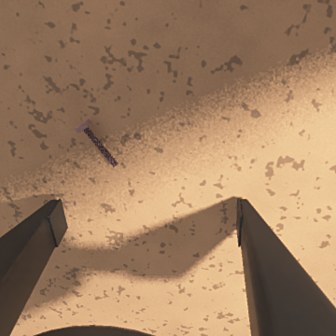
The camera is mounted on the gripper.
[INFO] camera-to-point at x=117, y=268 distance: 7.9 inches
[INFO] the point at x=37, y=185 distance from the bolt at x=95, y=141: 1.7 inches
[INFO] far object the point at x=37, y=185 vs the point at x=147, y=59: the point at x=37, y=185
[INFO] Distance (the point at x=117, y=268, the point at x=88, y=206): 1.6 inches
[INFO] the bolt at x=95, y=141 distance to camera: 6.2 inches
